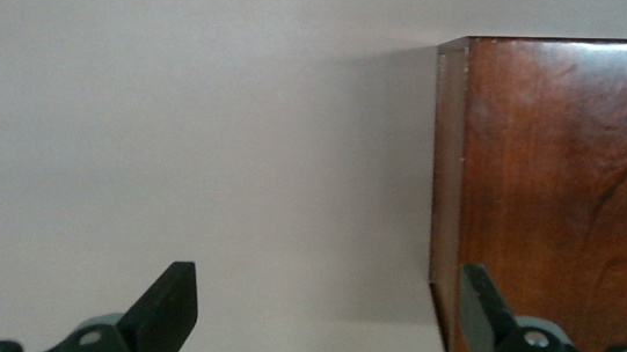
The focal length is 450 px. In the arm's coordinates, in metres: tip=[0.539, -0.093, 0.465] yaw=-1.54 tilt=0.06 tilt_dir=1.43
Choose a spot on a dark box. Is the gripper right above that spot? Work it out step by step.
Dark box: pixel (584, 195)
Spot straight below the gripper: (368, 135)
Gap right in the image ≈ 0.205 m
Gap up in the image ≈ -0.032 m
Image right, in the arm's axes = (cos(yaw), sin(yaw)) = (cos(-1.54), sin(-1.54)) = (0.031, -1.000)
Image up, in the arm's axes = (-sin(yaw), cos(yaw)) = (1.000, 0.031)
Move = gap right × image right + gap up × image up = 0.205 × (0.031, -1.000) + (-0.032) × (1.000, 0.031) = (-0.026, -0.206) m
Goal = tip + move = (0.539, -0.093) + (-0.026, -0.206) = (0.513, -0.299) m
Length of the move = √((-0.026)² + (-0.206)²) = 0.208 m
Lined up (within 0.02 m)? 0.208 ≥ 0.02, so no
